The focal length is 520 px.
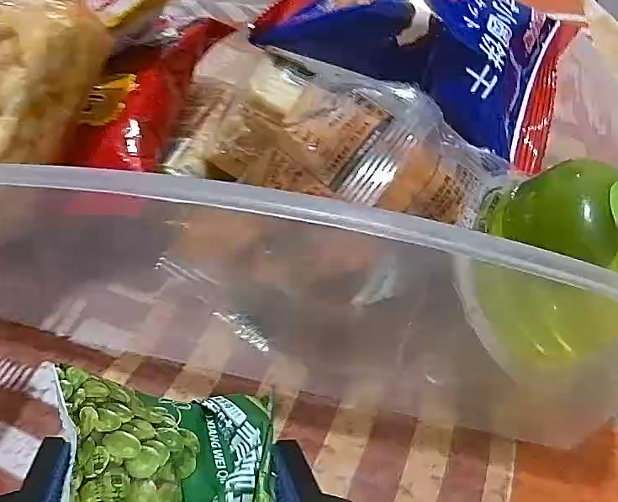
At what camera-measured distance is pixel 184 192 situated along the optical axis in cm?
9.7

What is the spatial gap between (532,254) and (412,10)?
0.10 meters

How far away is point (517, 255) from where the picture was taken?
91 mm

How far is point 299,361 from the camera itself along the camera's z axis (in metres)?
0.13

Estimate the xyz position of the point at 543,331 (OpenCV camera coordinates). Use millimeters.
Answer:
(51, 15, 103)

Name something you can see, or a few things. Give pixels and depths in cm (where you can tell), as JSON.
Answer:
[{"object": "green pea packet", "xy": [168, 478], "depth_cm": 9.6}, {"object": "clear plastic bin", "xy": [349, 309]}]

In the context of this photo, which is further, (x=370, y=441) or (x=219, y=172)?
(x=219, y=172)

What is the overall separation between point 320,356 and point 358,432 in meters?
0.03

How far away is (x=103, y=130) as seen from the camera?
0.16m

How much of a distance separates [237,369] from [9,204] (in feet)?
0.25

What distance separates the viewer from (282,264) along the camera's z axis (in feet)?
0.35

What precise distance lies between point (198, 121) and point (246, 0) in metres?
0.07

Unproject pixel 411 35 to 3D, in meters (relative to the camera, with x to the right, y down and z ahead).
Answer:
(0.036, -0.068, 0.155)

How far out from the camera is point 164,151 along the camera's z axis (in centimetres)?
16.8

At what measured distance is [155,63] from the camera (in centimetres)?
17.6

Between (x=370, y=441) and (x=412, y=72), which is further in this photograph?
(x=412, y=72)

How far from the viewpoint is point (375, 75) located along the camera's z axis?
0.17 meters

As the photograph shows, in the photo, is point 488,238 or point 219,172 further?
point 219,172
